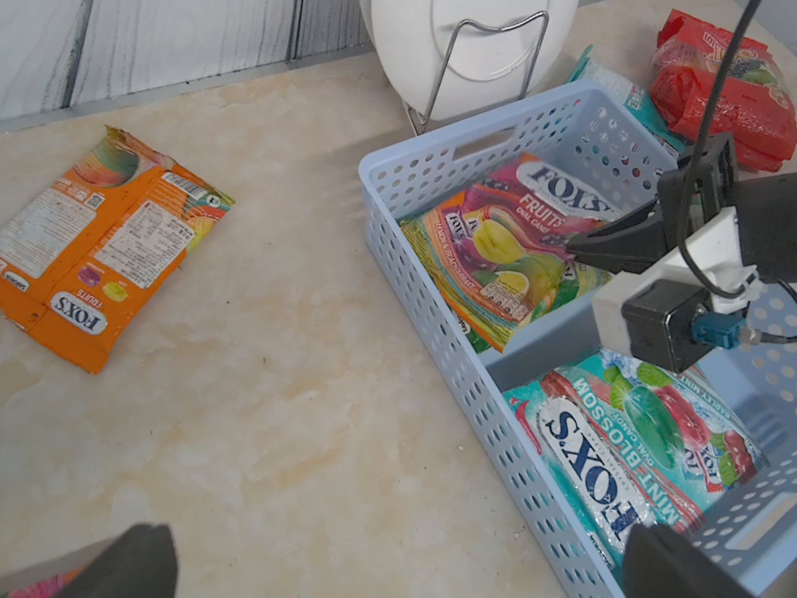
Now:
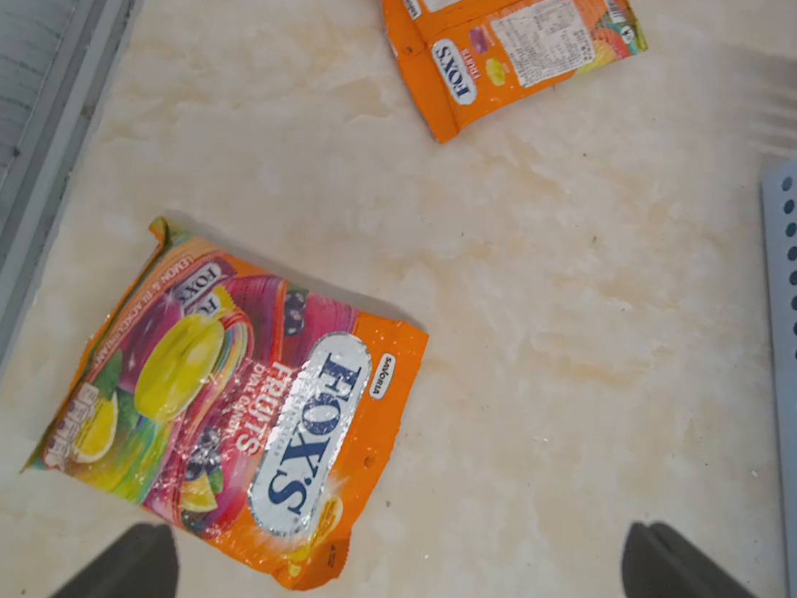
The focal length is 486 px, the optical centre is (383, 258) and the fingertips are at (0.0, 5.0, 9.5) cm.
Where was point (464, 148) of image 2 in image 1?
[122, 363]
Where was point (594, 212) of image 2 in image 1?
[255, 340]
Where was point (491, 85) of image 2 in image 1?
[116, 303]
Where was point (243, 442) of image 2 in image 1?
out of view
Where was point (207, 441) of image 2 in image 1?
out of view
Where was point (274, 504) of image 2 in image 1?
out of view
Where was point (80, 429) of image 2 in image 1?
out of view
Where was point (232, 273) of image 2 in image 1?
out of view
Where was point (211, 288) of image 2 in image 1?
out of view
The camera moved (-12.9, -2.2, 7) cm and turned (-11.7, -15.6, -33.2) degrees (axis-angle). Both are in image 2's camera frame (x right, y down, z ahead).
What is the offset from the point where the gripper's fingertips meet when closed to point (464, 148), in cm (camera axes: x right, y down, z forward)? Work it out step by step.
Same point in image 1: (122, 363)
Lens distortion: small
With the camera's turn undone = (122, 363) rotated by (11.7, 15.6, 33.2) degrees = (281, 153)
Disparity in x = 281 - 464 = -183 px
Pixels from centre = 281 - 383 = -102 px
Depth = (focal length * move right - pixels from centre * move ahead) / disparity = (486 * (-12.9) - (-102) * 7) / (-183) = (-6269.4 - (-714)) / (-183) = -5555.4 / (-183) = 30.4 cm
Right of the camera ~ 5.0 cm
Down from the camera ~ -6.4 cm
Offset = (right, down, depth) - fingertips = (5.0, -6.4, 30.4) - (0.0, 5.0, 9.5) = (5.0, -11.4, 20.9) cm
Between the fingers? no
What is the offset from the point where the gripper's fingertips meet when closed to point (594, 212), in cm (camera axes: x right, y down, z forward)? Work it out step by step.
Same point in image 1: (255, 340)
Lens distortion: small
With the camera's turn undone = (255, 340) rotated by (11.7, 15.6, 33.2) degrees = (388, 200)
Disparity in x = 388 - 594 = -206 px
Pixels from centre = 388 - 383 = 5 px
Depth = (focal length * move right - pixels from centre * move ahead) / disparity = (486 * (-12.9) - 5 * 7) / (-206) = (-6269.4 - 35) / (-206) = -6304.4 / (-206) = 30.6 cm
Right of the camera ~ 13.2 cm
Down from the camera ~ -2.7 cm
Offset = (right, down, depth) - fingertips = (13.2, -2.7, 30.6) - (0.0, 5.0, 9.5) = (13.2, -7.7, 21.1) cm
Between the fingers? no
